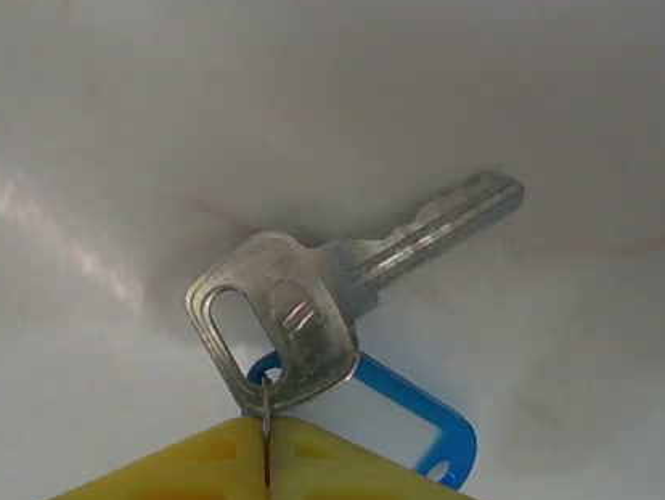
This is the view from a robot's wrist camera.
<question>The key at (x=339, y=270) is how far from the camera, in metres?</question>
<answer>0.102 metres.</answer>
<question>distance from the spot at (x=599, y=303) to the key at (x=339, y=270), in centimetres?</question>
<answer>4.4 centimetres.</answer>
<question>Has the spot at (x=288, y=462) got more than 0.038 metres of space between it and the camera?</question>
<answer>Yes.</answer>
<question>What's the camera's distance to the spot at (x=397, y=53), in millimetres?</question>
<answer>94 millimetres.</answer>
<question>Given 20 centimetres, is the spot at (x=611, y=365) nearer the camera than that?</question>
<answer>Yes.</answer>
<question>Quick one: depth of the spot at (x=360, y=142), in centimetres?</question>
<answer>9.8 centimetres.</answer>
